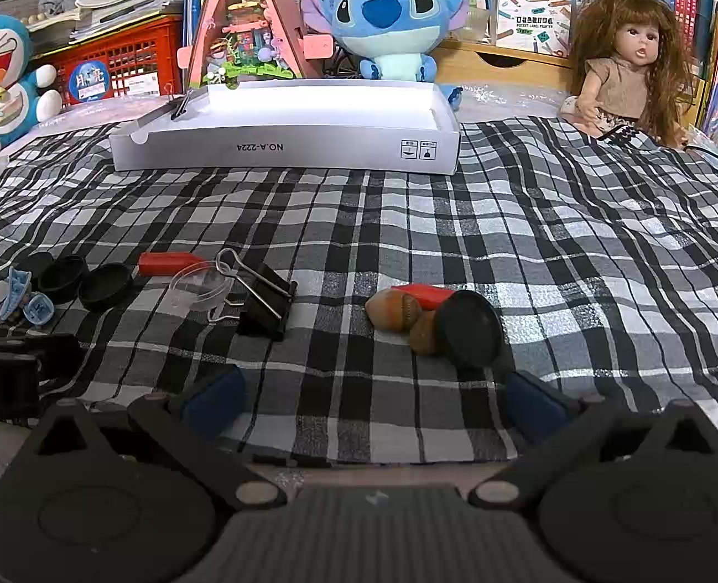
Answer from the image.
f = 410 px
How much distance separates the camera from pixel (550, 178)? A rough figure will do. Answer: Around 30 cm.
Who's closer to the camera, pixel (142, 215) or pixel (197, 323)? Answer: Pixel (197, 323) is closest.
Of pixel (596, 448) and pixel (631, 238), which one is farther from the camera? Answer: Pixel (631, 238) is further.
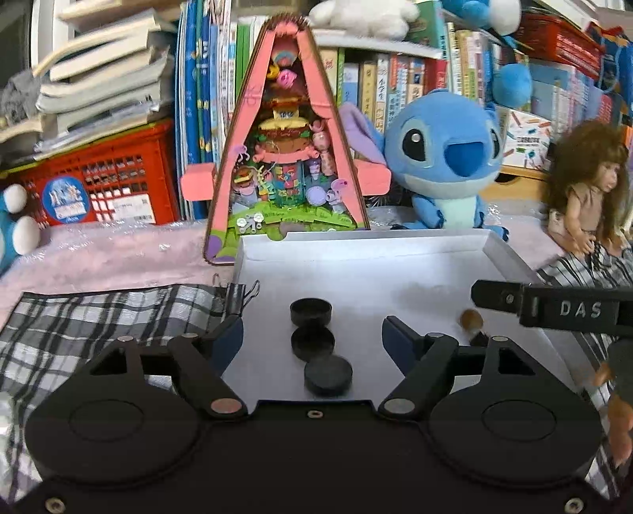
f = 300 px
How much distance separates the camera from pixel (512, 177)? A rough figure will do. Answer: Around 41 cm.
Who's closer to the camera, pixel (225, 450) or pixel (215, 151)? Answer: Pixel (225, 450) is closest.
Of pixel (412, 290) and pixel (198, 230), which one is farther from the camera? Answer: Pixel (198, 230) is further.
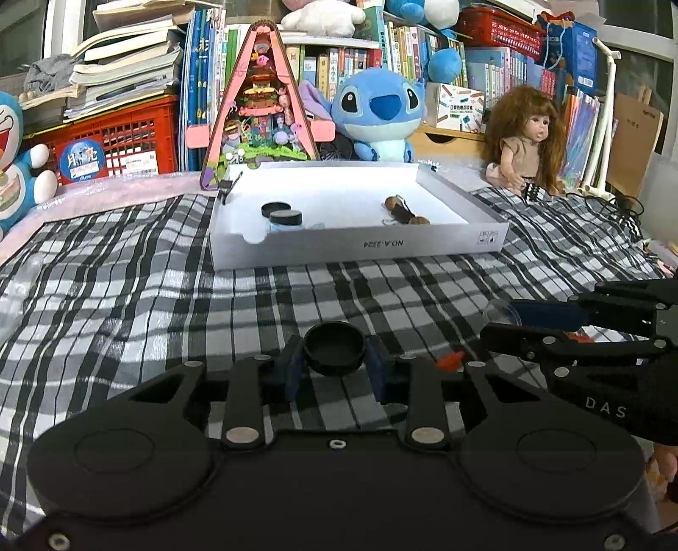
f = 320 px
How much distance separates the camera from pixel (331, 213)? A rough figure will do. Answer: Around 36 cm.
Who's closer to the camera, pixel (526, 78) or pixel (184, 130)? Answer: Pixel (184, 130) is closest.
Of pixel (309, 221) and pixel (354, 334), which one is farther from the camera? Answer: Pixel (309, 221) is further.
